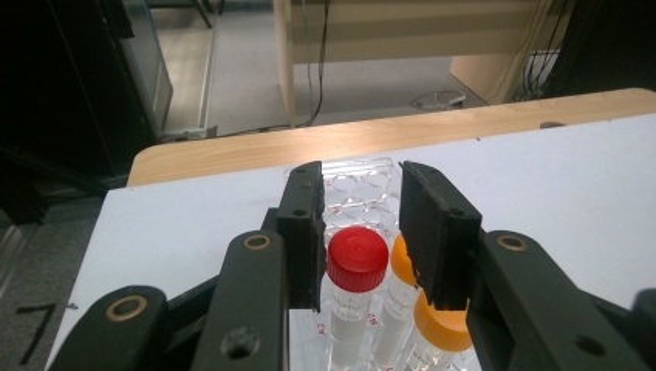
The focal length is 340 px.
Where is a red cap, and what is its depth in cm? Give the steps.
Location: (358, 254)
Opposite edges: (354, 291), (360, 227)
Apparent size = sqrt((360 - 354)^2 + (291 - 227)^2) = 64 px
True size ≈ 1.9 cm
Distance = focal length * true size / apparent size = 340 * 1.9 / 64 = 10.1 cm
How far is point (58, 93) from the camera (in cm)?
97.6
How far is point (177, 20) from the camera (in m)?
3.110
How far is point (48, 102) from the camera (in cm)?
98.5
